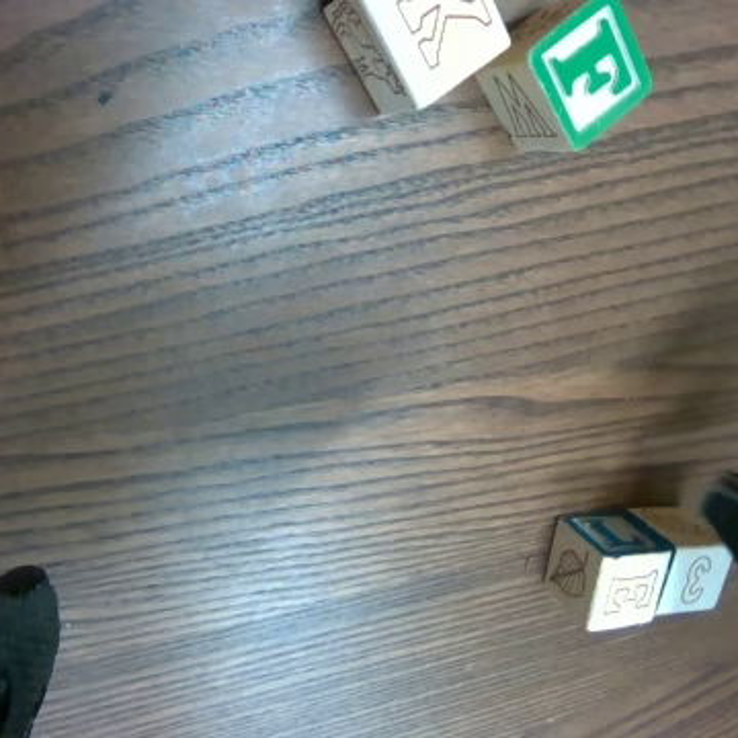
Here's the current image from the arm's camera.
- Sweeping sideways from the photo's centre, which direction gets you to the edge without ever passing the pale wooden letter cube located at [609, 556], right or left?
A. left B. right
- A
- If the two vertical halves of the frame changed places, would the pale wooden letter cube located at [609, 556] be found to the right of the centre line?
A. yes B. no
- B
